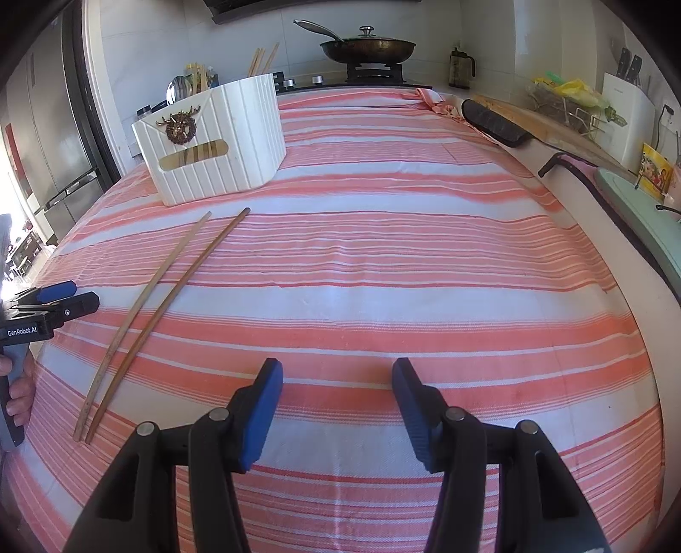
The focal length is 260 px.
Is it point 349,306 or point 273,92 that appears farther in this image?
point 273,92

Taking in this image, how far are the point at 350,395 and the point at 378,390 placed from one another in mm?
13

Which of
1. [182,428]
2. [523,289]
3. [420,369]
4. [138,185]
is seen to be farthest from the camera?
[138,185]

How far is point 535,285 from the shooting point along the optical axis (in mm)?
144

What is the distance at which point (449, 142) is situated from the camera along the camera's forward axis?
0.311 m

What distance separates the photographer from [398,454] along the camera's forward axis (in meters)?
0.095

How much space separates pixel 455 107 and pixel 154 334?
68.9 centimetres

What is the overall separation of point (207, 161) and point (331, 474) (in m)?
0.291

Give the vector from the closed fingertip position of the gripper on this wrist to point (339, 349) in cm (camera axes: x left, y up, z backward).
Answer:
(0.0, 0.8, -0.4)

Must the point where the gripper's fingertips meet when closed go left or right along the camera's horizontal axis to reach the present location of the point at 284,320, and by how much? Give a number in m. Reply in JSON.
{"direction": "left", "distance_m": 0.031}

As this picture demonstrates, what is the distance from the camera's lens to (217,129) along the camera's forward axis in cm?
20.2

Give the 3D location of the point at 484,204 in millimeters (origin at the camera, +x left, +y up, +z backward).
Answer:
(-139, 84, -207)

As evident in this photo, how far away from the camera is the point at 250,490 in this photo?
3.42 inches

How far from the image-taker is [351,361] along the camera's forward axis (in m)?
0.128

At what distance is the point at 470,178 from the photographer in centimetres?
23.8

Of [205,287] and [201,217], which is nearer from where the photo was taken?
[205,287]

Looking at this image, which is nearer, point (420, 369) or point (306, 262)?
point (420, 369)

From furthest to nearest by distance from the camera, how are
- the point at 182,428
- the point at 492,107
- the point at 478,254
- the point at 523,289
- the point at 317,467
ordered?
the point at 492,107 → the point at 478,254 → the point at 523,289 → the point at 317,467 → the point at 182,428

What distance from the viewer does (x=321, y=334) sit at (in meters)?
0.139

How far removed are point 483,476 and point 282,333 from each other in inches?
4.69

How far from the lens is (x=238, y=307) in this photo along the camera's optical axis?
15.5 centimetres

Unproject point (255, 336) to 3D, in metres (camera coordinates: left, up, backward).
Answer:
(0.045, -0.024, -0.141)

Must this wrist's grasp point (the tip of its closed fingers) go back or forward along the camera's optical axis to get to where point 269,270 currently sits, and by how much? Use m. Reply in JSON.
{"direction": "forward", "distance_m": 0.046}

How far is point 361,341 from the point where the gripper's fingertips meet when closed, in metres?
0.018

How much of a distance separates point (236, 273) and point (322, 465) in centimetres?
13.6

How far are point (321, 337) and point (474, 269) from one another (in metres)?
0.111

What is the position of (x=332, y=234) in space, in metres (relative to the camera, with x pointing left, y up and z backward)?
(0.003, 0.045, -0.194)
